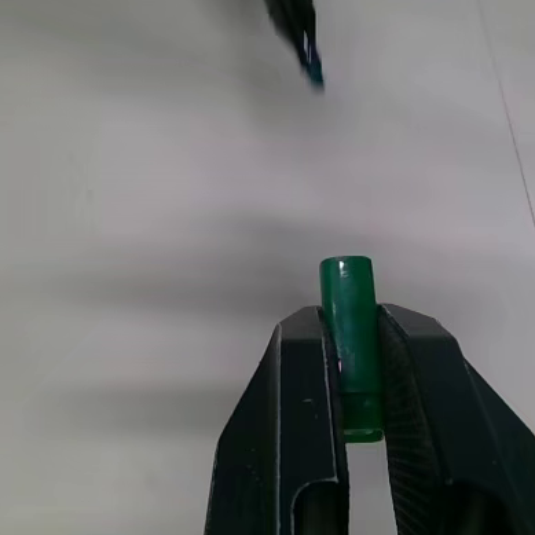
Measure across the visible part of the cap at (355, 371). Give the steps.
Real span: about 3.4 cm
Opposite edges: (346, 256), (361, 442)
Span in the image = sqrt((361 - 346)^2 + (442 - 256)^2) = 187 px
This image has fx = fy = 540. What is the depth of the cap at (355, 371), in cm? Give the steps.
Depth = focal length * real span / span in the image = 540 * 3.4 / 187 = 9.8 cm
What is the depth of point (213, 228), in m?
0.194
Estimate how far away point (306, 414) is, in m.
0.067
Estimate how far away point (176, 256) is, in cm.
18.4
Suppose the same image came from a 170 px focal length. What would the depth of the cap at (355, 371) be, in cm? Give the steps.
Depth = focal length * real span / span in the image = 170 * 3.4 / 187 = 3.1 cm
